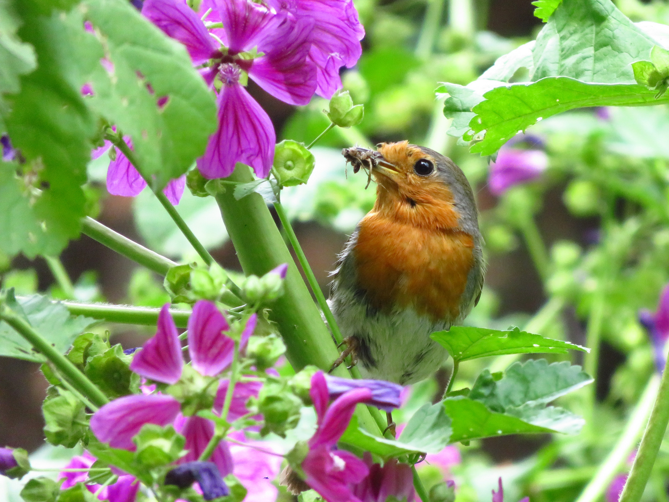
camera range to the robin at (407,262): 484 mm
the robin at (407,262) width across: 57 mm
